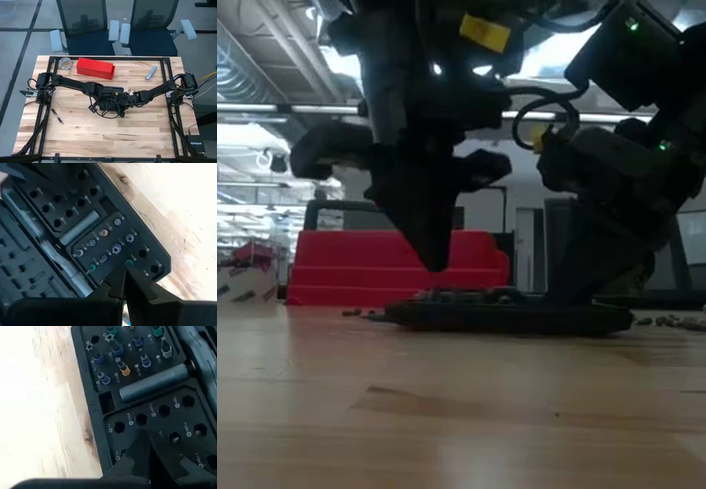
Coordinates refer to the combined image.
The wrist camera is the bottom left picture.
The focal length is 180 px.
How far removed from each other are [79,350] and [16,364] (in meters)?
0.079

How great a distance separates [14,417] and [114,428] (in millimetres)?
99

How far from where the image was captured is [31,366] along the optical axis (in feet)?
0.583

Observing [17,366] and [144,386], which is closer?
[144,386]

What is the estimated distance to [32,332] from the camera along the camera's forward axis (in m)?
0.192

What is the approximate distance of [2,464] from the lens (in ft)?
0.518

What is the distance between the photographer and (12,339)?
0.201 m

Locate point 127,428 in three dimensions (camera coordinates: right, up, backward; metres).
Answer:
(0.012, -0.013, -0.111)

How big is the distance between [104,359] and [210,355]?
69 mm

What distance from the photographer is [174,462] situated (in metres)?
0.066

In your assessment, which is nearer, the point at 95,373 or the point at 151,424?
the point at 151,424

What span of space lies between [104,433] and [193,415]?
0.054 meters

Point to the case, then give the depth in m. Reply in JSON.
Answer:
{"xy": [179, 394], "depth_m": 0.104}

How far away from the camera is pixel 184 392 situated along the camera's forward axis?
0.337ft

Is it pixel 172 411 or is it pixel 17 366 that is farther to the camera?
pixel 17 366

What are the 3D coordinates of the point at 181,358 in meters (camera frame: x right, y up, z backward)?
(0.045, 0.030, -0.108)

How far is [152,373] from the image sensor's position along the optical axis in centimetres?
11.4

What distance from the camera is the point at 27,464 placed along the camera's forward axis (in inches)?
5.82
